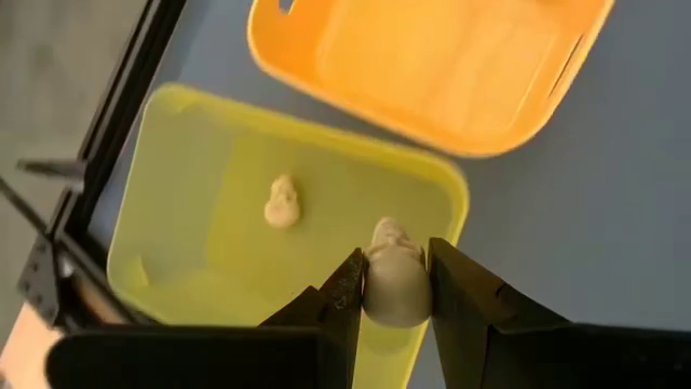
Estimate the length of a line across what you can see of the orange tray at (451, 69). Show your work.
Actual size: about 13.1 cm
Opposite edges: (278, 78), (573, 78)
Size in pixels = 573 - 278 = 295 px
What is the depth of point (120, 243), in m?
0.210
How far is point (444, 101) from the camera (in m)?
0.202
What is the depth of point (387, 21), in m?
0.215
